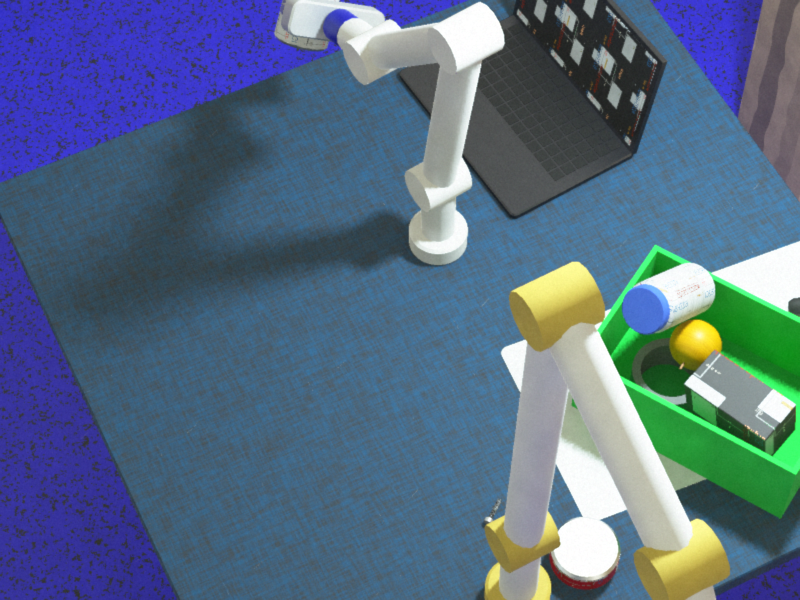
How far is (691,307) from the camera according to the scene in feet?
7.842

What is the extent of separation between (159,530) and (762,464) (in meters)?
0.746

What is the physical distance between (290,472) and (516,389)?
313 mm

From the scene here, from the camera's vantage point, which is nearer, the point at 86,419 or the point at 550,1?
the point at 550,1

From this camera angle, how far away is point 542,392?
1.846m

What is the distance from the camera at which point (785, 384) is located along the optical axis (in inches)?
98.34

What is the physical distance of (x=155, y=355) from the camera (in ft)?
8.334

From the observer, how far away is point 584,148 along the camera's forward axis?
269.3 centimetres

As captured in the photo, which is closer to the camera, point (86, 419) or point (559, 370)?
point (559, 370)

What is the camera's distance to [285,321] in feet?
8.415

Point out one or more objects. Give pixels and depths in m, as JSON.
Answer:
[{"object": "jar", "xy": [668, 299], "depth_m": 2.351}, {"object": "laptop", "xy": [554, 100], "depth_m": 2.739}]

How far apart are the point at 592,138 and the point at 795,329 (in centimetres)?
44.4

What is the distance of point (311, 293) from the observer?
258.8 centimetres

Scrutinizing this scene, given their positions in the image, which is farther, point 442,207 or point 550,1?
point 550,1

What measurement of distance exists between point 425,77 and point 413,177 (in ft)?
1.071

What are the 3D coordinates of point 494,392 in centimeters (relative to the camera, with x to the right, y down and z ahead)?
(12.3, 12.0, 250.3)

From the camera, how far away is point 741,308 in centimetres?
246.0

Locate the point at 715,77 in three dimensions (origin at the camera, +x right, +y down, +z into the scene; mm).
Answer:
(595, -420, 3642)
